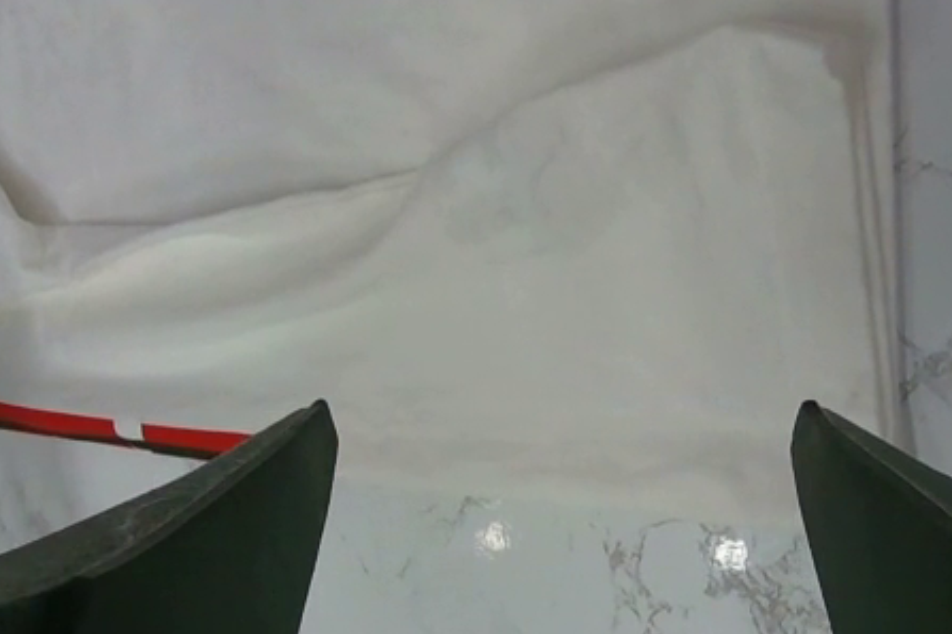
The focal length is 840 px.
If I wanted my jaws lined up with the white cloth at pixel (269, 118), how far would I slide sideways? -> 11.6 centimetres left
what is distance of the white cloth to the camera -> Roughly 32.7 centimetres
